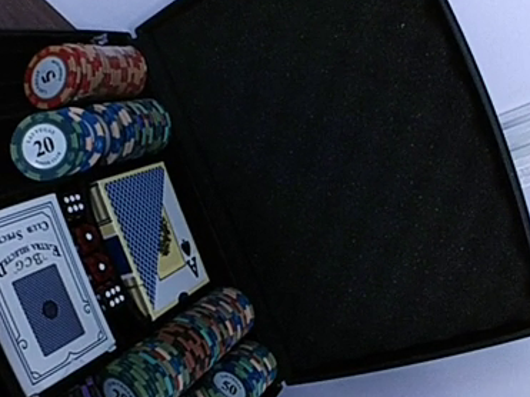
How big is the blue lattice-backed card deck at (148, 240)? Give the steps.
Actual size: about 8.8 cm
Edge pixels: (123, 174), (174, 305)
Apparent size = sqrt((174 - 123)^2 + (305 - 174)^2) = 141 px
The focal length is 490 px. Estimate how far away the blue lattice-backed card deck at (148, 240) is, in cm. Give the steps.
Depth = focal length * actual size / apparent size = 490 * 8.8 / 141 = 30.6 cm
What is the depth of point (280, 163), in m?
0.33
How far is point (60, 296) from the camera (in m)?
0.23
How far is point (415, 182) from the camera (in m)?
0.29
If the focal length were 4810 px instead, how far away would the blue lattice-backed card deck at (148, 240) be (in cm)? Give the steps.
Depth = focal length * actual size / apparent size = 4810 * 8.8 / 141 = 300.2 cm
